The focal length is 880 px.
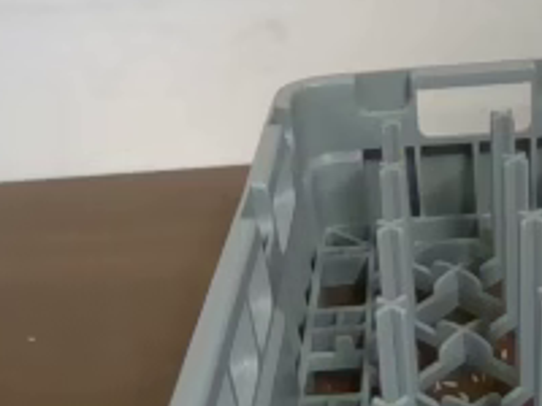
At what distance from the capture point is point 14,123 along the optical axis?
0.655 m

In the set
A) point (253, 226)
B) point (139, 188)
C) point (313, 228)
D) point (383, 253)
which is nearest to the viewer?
point (253, 226)

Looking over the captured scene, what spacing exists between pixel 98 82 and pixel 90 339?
225 mm

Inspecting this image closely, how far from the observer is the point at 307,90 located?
0.470 metres

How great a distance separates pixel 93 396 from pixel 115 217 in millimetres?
194

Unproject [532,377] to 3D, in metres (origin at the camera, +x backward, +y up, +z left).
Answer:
(-0.349, -0.072, -0.108)

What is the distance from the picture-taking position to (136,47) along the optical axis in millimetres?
619

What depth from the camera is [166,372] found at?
17.17 inches

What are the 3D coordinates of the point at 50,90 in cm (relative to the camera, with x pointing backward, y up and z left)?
(-64.2, 7.7, 15.1)

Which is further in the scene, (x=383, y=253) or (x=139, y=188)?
(x=139, y=188)

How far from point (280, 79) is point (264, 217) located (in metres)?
0.277

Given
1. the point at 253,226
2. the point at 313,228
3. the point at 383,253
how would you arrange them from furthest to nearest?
the point at 313,228 → the point at 383,253 → the point at 253,226

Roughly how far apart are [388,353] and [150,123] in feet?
1.125

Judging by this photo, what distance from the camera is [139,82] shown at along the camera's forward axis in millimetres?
630

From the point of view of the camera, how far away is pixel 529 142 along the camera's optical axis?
0.472 meters

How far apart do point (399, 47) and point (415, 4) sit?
1.22 inches

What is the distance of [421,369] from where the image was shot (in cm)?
38.5

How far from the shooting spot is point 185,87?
2.058ft

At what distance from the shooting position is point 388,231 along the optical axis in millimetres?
410

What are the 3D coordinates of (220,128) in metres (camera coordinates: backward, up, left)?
(-0.637, 0.052, 0.033)

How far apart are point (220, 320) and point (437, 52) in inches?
14.47

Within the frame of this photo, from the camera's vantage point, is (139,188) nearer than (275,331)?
No
